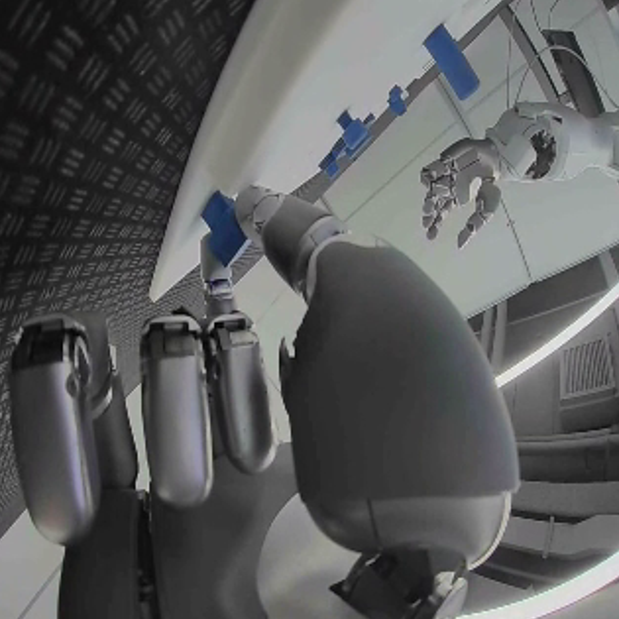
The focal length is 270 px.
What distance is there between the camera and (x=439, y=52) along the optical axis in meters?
0.109

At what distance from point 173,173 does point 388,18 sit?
0.091 meters

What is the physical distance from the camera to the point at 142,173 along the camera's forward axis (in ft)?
0.244

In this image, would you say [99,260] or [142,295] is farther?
[142,295]

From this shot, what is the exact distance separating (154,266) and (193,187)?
7.0cm

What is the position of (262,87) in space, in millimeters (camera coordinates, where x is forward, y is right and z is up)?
(67, -13, 53)

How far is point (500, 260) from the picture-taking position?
138.5 cm

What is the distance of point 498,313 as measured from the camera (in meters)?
2.564

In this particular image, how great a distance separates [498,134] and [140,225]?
474 mm

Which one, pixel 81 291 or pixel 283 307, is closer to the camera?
pixel 81 291

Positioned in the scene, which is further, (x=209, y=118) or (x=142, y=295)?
(x=142, y=295)

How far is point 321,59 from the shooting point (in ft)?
0.198

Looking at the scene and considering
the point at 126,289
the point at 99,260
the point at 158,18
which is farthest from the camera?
the point at 126,289

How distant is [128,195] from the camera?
2.99 inches

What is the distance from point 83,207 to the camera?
5.9cm

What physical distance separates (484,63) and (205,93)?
5.277 feet

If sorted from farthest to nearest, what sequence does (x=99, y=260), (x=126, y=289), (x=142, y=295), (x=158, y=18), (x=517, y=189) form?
(x=517, y=189)
(x=142, y=295)
(x=126, y=289)
(x=99, y=260)
(x=158, y=18)

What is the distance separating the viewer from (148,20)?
3.5 cm

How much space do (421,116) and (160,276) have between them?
1.621m

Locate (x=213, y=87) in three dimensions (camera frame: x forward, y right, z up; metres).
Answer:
(0.071, -0.031, 0.058)

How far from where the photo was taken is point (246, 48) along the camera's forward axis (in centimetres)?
6.0

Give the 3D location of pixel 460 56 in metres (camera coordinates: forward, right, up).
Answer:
(0.106, 0.086, 0.108)

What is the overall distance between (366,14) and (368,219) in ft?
5.581
